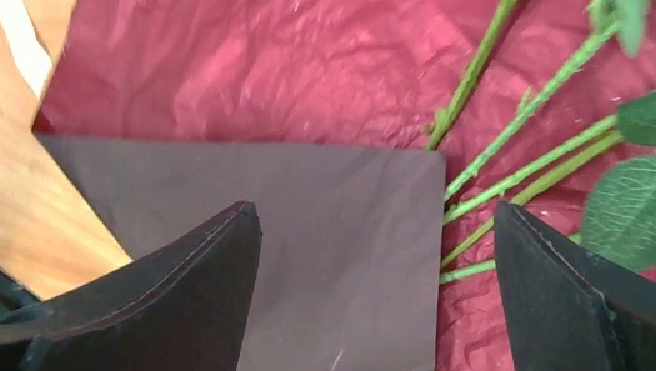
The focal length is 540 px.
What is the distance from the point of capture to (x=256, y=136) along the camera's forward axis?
32.8cm

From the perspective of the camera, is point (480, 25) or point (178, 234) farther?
point (178, 234)

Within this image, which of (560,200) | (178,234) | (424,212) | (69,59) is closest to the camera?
(560,200)

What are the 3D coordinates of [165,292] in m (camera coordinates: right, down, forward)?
(-0.026, 0.017, 0.089)

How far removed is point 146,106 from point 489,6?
0.229 meters

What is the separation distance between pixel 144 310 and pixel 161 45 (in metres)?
0.309

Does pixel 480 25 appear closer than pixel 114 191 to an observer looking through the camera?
Yes

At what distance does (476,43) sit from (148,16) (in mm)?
221

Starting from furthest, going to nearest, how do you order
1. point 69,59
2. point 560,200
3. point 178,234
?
point 69,59, point 178,234, point 560,200

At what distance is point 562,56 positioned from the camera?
9.91 inches

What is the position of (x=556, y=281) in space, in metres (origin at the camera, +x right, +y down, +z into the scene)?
(0.040, 0.017, 0.091)

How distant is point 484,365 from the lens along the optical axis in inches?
10.85

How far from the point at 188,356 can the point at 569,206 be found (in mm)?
209

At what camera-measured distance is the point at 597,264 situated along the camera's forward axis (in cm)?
9.3

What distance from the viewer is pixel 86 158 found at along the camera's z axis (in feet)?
1.110

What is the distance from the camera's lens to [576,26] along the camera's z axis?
0.248 meters

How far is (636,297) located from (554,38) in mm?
209

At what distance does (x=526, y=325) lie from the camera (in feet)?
0.368

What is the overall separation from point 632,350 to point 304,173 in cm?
24.8

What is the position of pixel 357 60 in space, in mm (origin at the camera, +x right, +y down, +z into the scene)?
(17, -70, 298)

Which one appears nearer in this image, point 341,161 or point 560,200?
point 560,200

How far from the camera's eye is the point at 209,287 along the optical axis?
0.358 feet

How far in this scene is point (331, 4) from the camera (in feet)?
0.993
